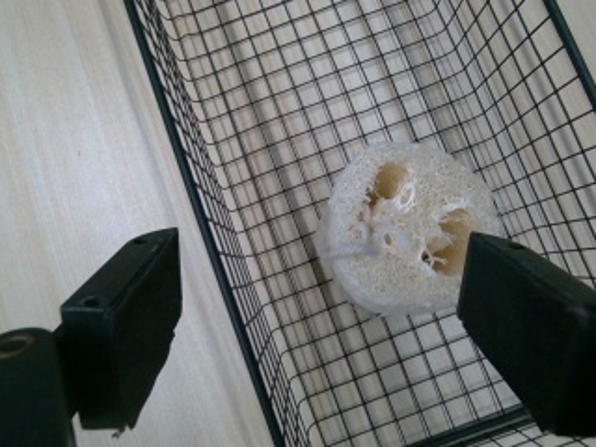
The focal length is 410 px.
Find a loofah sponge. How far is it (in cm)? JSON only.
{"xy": [410, 202], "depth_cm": 13.7}
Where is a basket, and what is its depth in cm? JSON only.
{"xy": [293, 81], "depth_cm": 22.7}
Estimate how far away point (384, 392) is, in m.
0.208
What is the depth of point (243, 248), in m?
0.219
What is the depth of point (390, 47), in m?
0.227
